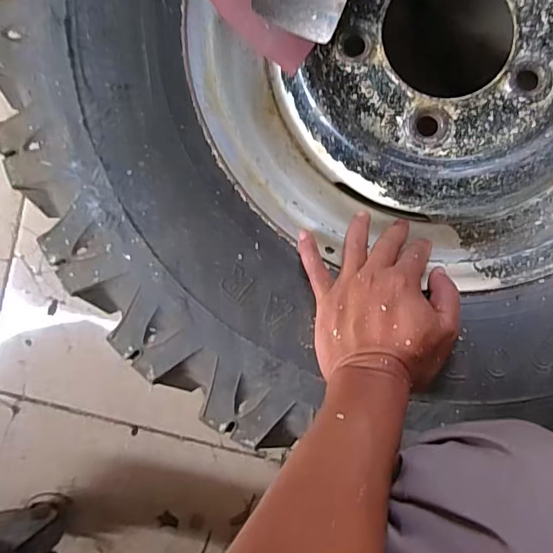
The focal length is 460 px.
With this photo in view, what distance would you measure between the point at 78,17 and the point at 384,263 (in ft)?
1.005

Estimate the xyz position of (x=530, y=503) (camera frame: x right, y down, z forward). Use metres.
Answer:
(0.111, 0.097, 0.201)

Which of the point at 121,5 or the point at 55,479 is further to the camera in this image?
the point at 55,479

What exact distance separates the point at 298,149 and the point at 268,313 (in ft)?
0.516

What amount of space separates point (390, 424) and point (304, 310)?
0.397ft

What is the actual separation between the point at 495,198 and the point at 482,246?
0.153 ft

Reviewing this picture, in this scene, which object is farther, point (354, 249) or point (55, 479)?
point (55, 479)

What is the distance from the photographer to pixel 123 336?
43.7cm

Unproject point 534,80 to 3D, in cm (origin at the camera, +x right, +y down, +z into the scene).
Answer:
(22.3, -17.0, 34.5)

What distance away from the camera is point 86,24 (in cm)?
37.2

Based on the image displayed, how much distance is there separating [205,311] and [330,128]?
0.180 metres

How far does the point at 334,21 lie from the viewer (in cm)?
34.8

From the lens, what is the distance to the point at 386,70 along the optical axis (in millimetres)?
374

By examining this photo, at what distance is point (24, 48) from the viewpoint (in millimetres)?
405

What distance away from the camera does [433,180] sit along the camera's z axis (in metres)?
0.369

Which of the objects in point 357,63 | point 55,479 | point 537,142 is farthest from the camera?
point 55,479

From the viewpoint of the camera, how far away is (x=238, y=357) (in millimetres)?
402

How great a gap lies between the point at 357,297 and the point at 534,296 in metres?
0.148

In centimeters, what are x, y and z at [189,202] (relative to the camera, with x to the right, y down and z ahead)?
(-6.6, -6.3, 39.1)

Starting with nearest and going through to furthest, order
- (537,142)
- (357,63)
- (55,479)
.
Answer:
1. (537,142)
2. (357,63)
3. (55,479)

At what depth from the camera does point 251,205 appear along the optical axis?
0.399 m

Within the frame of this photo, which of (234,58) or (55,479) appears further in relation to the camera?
(55,479)

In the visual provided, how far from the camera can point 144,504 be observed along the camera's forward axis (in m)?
0.710
